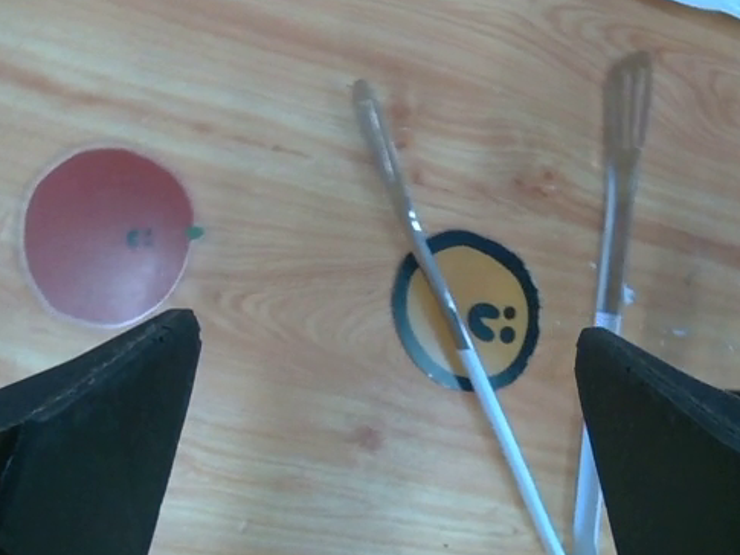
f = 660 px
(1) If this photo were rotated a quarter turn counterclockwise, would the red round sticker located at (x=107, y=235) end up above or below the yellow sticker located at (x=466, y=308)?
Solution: Below.
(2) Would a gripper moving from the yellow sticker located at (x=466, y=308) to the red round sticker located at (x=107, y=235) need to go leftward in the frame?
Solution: Yes.
